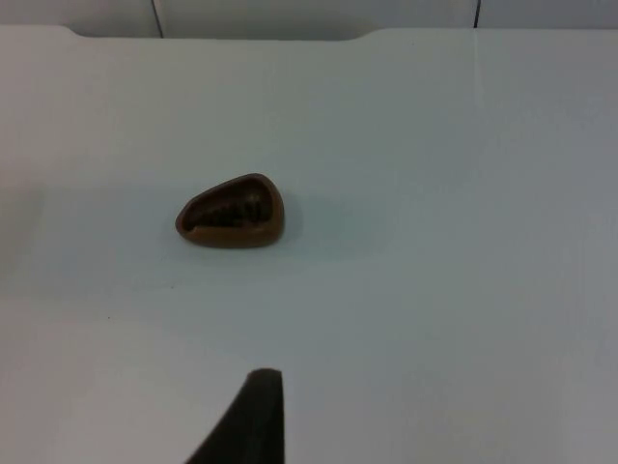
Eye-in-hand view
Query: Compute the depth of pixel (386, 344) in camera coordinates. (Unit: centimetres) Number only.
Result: 43.7
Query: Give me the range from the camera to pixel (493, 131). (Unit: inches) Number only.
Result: 23.1
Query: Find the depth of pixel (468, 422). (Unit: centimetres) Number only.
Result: 39.5
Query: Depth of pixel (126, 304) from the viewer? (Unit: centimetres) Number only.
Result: 47.6
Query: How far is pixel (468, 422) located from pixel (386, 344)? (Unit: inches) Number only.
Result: 3.1
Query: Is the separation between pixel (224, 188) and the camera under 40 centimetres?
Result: no
